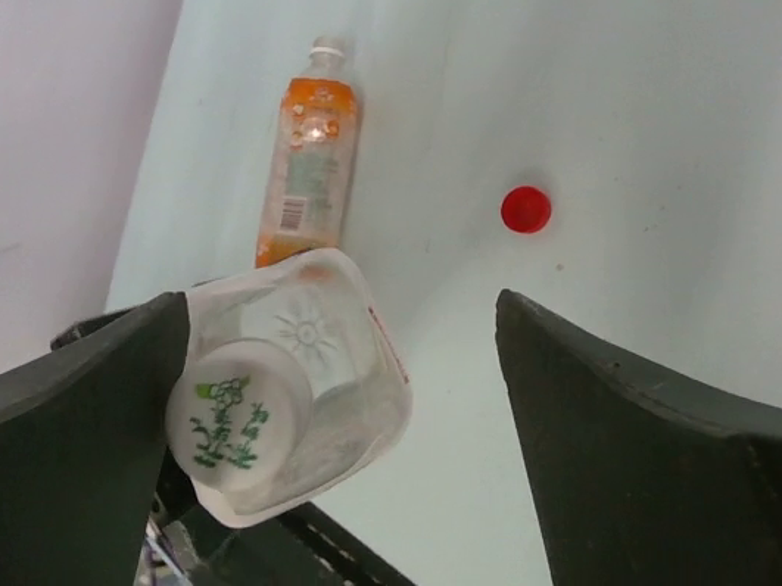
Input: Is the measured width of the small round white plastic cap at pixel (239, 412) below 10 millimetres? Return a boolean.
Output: false
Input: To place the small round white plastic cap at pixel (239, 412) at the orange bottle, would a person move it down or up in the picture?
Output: up
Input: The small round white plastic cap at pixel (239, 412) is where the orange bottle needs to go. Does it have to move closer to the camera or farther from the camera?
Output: closer
